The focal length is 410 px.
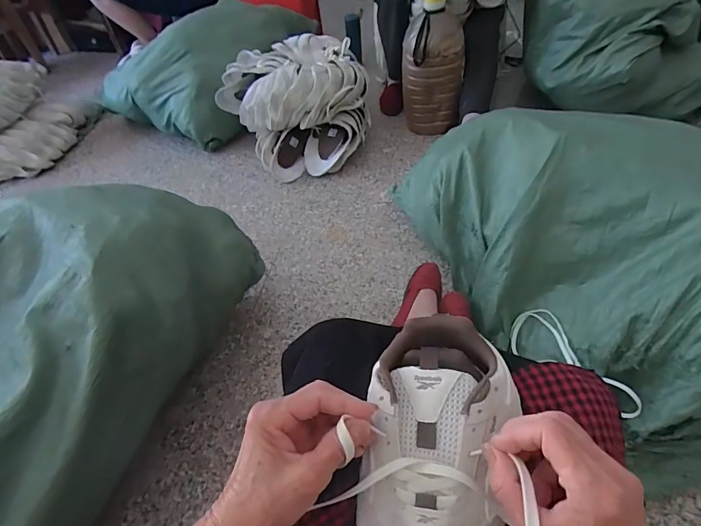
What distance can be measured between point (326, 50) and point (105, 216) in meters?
0.944

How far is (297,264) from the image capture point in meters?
1.070

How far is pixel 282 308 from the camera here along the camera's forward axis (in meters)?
0.980

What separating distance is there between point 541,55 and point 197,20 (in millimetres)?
1144

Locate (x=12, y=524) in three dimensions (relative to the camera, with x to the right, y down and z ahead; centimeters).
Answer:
(-39.9, 30.9, 48.3)

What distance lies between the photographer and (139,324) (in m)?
0.594

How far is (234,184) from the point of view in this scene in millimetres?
1318

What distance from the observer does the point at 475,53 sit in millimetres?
1248

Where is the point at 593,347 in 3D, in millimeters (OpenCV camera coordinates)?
(400, 140, 674)

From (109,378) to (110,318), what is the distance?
82mm

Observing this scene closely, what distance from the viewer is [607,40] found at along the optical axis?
1135 mm

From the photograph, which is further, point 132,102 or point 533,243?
point 132,102

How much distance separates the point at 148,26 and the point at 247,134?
86.4 cm

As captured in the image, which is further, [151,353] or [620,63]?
[620,63]

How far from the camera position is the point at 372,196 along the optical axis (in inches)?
48.11

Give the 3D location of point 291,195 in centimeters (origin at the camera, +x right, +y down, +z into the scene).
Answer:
(-18.2, -21.0, 126.5)

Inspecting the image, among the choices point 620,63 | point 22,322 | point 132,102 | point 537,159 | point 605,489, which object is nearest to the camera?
point 605,489

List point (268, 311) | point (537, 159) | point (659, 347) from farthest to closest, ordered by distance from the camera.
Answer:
point (268, 311)
point (537, 159)
point (659, 347)

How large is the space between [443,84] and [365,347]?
1.148 meters

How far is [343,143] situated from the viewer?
1295mm

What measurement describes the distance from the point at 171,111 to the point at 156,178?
0.748 ft

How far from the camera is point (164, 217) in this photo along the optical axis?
695 millimetres
